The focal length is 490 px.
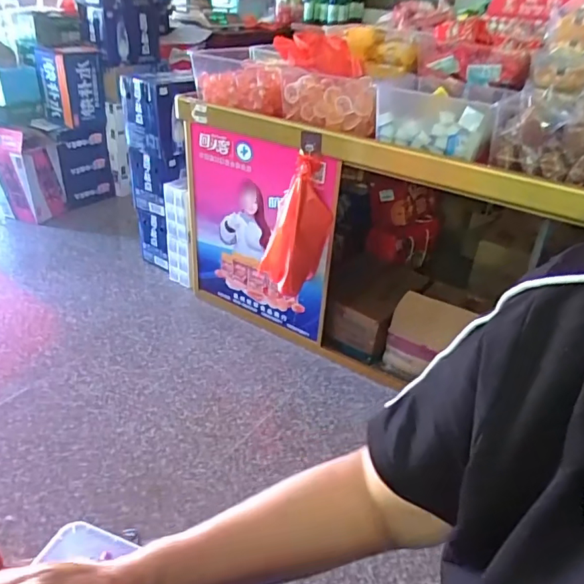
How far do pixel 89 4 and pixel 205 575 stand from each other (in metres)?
2.622

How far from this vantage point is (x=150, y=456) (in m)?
1.313

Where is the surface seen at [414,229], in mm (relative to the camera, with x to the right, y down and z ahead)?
(559, -283, 2252)

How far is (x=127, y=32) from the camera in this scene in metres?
2.429

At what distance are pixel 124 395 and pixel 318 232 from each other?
77.4 centimetres

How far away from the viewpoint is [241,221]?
5.533 ft

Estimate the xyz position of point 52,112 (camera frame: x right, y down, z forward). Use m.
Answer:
(-1.224, -0.916, 2.518)

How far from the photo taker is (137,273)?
7.080 ft

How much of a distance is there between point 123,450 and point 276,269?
26.17 inches

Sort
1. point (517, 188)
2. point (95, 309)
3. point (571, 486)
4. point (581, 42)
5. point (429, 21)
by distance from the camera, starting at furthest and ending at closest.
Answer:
point (95, 309) > point (429, 21) > point (581, 42) > point (517, 188) > point (571, 486)

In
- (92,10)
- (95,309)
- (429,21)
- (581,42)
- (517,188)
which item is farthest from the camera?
(92,10)

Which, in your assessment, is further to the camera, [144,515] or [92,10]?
[92,10]

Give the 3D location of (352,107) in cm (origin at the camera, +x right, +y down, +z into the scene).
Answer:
(16.4, -50.1, 134.4)

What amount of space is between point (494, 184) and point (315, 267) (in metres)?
0.596

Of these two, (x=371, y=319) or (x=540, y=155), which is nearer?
(x=540, y=155)

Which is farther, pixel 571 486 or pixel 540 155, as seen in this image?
pixel 540 155

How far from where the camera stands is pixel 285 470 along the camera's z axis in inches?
51.49

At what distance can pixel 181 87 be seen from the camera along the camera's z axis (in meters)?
1.795

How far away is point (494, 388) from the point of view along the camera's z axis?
0.758 ft

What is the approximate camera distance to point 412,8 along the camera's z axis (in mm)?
1841

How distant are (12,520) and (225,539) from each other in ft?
3.386

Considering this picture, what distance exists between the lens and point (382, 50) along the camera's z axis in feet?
5.161

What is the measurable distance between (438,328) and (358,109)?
2.213ft
